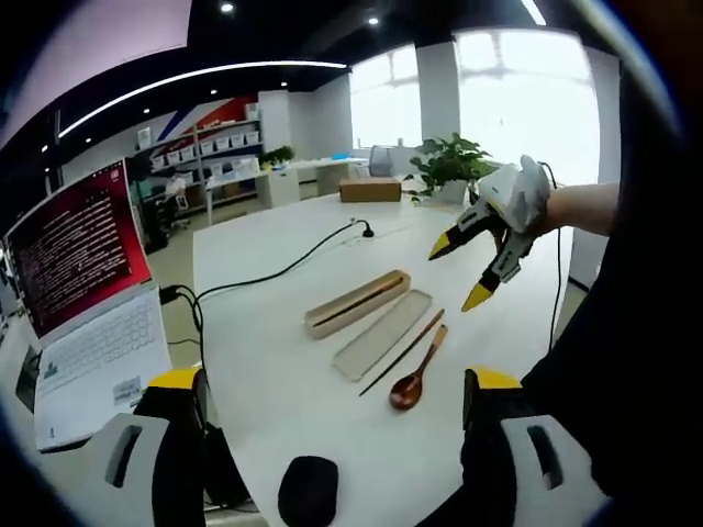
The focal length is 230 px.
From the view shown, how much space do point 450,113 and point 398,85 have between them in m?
1.147

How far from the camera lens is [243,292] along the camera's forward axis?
50.2 centimetres

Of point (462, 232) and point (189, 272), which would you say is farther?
point (189, 272)

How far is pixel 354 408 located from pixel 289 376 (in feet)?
0.359

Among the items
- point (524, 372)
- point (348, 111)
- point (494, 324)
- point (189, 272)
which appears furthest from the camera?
point (348, 111)

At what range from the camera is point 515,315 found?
35.3 cm

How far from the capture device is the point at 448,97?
2.160 m

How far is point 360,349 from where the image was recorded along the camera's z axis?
0.347 meters

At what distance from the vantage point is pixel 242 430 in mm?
232

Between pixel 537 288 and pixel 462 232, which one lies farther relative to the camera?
pixel 537 288

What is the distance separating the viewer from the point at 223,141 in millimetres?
3818

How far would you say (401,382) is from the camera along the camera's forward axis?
0.899 feet

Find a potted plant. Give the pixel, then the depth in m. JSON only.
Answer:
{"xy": [448, 166], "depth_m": 0.982}

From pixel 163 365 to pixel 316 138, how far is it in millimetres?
5724

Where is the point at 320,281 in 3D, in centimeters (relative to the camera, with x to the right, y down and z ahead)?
(-5.8, 3.2, 51.5)

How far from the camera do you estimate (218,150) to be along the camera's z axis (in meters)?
3.851

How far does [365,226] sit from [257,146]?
4.718m

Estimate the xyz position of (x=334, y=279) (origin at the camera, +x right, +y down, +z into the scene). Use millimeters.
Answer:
(-27, 27, 516)
